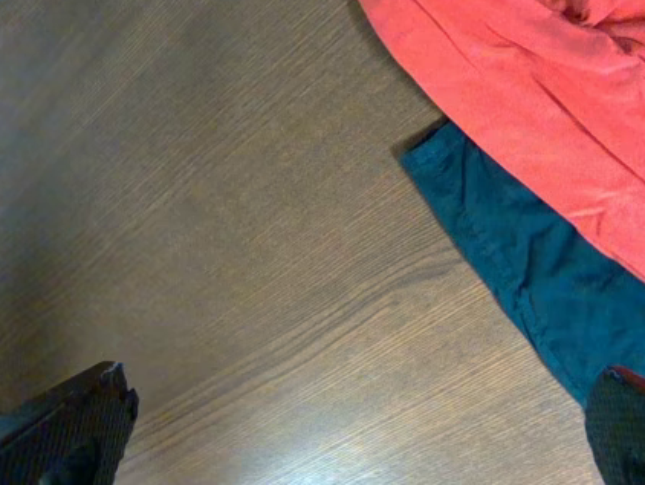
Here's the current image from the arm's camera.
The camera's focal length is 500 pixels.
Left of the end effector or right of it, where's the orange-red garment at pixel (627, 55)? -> I'm going with right.
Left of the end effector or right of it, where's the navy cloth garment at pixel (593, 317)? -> I'm going with right.
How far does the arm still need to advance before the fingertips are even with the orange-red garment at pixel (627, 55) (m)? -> 0.213 m forward.
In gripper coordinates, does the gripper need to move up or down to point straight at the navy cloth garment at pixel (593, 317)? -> It's down.
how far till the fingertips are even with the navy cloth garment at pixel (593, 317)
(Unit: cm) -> 19.0 cm ahead.
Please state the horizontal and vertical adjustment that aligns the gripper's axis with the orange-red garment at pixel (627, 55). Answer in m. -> Go 0.147 m right and 0.035 m up.
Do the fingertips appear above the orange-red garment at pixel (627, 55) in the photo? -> No.
